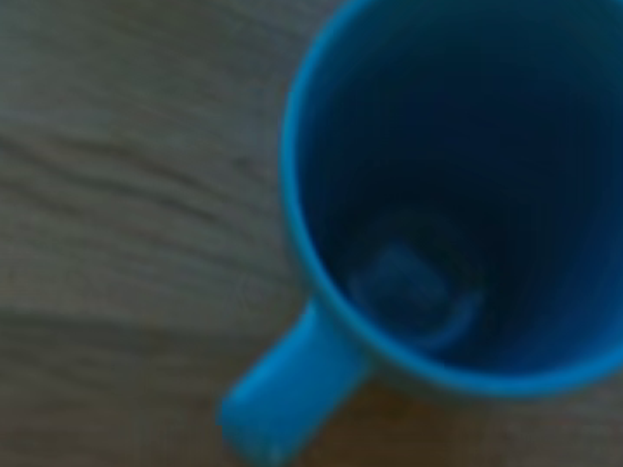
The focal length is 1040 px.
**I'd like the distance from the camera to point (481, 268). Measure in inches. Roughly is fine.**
11 inches.

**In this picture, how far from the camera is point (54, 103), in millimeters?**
294 millimeters.

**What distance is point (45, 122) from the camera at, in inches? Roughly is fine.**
12 inches.

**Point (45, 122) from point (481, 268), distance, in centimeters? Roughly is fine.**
13 centimeters.

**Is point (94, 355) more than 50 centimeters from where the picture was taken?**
No.

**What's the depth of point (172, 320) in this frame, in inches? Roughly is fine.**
11 inches.

